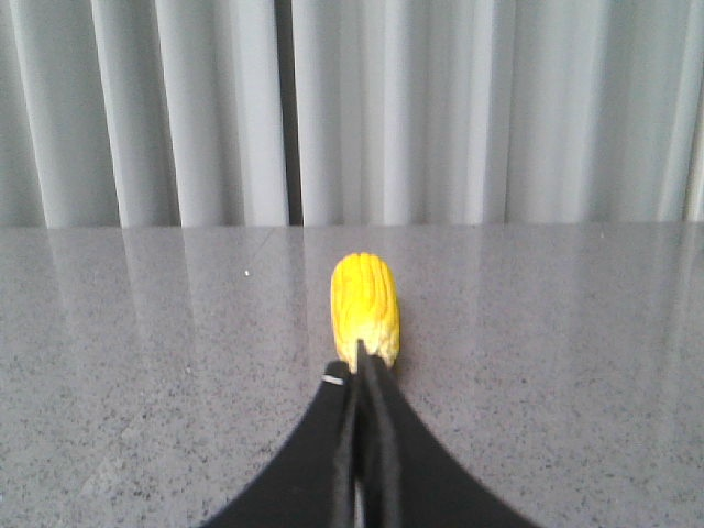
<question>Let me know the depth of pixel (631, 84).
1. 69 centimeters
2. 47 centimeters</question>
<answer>1</answer>
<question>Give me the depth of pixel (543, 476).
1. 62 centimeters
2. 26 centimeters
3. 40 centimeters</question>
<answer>2</answer>
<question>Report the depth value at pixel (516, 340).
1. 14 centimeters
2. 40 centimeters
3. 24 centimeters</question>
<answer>2</answer>
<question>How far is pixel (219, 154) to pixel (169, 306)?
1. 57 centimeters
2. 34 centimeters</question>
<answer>2</answer>
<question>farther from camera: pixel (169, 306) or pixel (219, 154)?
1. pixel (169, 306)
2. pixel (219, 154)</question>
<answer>2</answer>
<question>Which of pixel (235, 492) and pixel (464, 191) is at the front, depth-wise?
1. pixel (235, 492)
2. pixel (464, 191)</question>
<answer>1</answer>
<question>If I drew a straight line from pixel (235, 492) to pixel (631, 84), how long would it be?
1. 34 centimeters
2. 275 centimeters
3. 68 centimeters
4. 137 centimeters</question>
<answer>3</answer>
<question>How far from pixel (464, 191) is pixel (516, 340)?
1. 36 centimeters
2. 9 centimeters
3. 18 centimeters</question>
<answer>1</answer>
